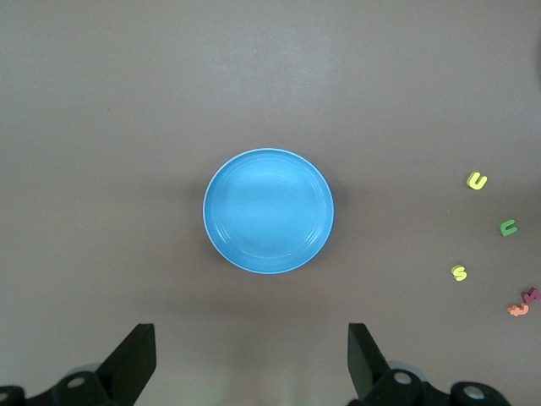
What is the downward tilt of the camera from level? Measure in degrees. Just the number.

76

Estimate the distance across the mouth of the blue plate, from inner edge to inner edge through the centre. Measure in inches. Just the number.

7

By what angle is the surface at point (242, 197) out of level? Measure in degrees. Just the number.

1

